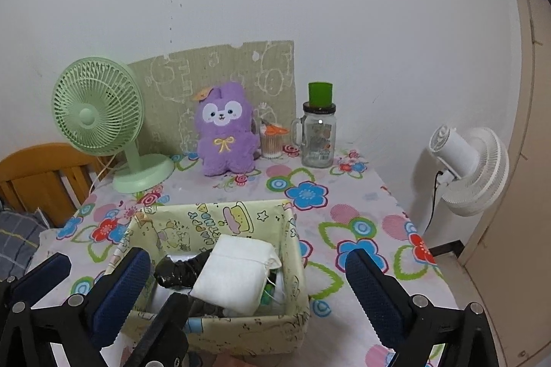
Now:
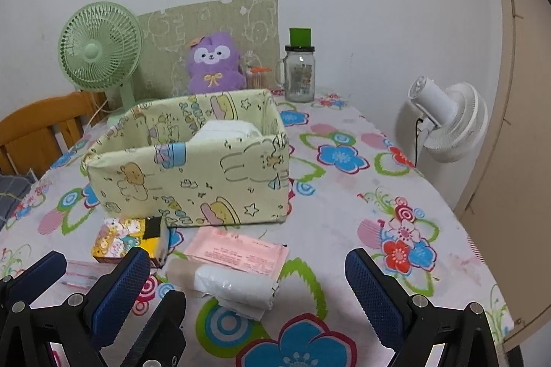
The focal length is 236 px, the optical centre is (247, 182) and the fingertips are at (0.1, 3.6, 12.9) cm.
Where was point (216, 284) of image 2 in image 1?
out of view
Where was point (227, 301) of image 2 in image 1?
out of view
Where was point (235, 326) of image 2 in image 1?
out of view
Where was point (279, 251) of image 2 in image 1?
out of view
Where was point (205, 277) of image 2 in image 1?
out of view
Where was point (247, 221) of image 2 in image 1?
[263, 354]
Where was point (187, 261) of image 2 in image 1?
out of view
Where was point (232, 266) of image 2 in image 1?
out of view
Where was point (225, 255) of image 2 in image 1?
out of view
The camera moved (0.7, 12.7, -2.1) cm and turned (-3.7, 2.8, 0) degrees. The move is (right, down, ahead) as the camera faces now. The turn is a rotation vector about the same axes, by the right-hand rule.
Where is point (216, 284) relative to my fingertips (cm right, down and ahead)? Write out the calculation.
In image 1: out of view, so can't triangulate
Depth by eye: about 16.5 cm
Right of the camera: about -2.3 cm
Down from the camera: about 7.6 cm
From the fingertips = (right, down, depth) - fingertips = (-2.3, 7.6, 16.5) - (0.1, 3.6, 12.9) = (-2.4, 4.0, 3.6) cm
Between the fingers? no
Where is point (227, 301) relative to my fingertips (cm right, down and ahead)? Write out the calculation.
In image 1: out of view, so can't triangulate
Depth by eye: about 16.5 cm
Right of the camera: about -1.5 cm
Down from the camera: about 9.1 cm
From the fingertips = (right, down, depth) - fingertips = (-1.5, 9.1, 16.5) - (0.1, 3.6, 12.9) = (-1.6, 5.5, 3.6) cm
Between the fingers? no
